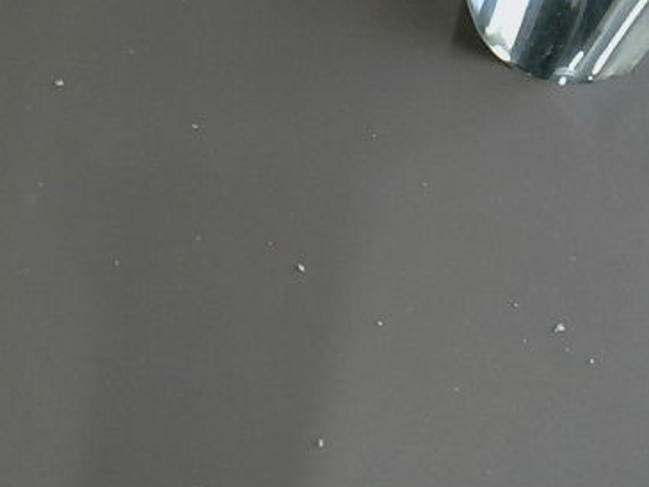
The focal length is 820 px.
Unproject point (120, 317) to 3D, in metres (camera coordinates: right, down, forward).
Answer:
(-0.080, 0.029, 0.332)

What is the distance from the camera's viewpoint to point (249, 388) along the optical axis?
0.327m

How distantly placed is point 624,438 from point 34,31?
0.914 feet

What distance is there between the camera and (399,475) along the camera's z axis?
1.053 ft

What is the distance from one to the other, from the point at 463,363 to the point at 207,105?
0.462ft

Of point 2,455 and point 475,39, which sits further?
point 2,455

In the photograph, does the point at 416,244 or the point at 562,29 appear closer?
the point at 562,29

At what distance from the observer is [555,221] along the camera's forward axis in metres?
0.309

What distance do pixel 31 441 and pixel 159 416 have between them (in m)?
0.053

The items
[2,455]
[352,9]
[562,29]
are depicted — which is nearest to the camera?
[562,29]

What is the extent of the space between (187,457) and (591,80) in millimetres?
213

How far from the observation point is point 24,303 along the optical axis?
0.336 m

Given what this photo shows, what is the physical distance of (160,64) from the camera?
0.325m

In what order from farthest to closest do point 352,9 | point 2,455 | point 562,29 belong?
point 2,455, point 352,9, point 562,29

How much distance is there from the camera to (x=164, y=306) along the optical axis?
32.9 cm

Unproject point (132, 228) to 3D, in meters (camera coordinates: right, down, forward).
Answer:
(-0.075, -0.006, 0.330)

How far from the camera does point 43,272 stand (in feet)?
1.098

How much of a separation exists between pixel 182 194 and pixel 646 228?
180 mm

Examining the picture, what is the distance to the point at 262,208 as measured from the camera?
323mm

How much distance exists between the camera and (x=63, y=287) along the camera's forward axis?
13.15 inches

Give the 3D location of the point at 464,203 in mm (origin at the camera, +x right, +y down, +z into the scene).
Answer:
(54, -15, 313)
